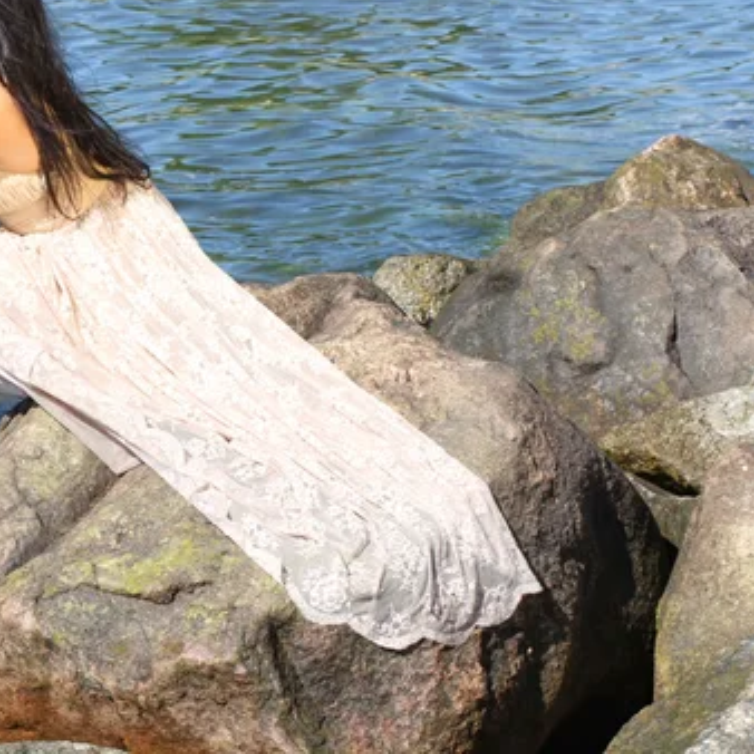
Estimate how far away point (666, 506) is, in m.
6.273
